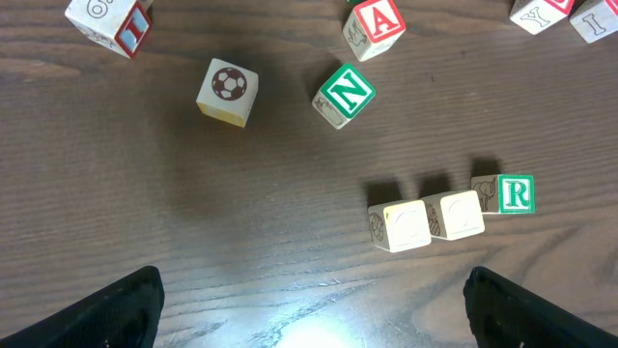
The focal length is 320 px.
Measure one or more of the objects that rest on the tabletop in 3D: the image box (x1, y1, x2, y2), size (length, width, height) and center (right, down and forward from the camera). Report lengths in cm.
- wooden alphabet block: [368, 200, 431, 253], [3.4, 3.2, 3.1], [5.9, 3.5, 22.0] cm
- wooden alphabet block: [312, 64, 376, 130], [3.3, 2.9, 3.0], [2.2, -5.1, 22.2] cm
- wooden alphabet block: [421, 190, 485, 241], [3.3, 3.1, 3.0], [10.0, 2.9, 22.7] cm

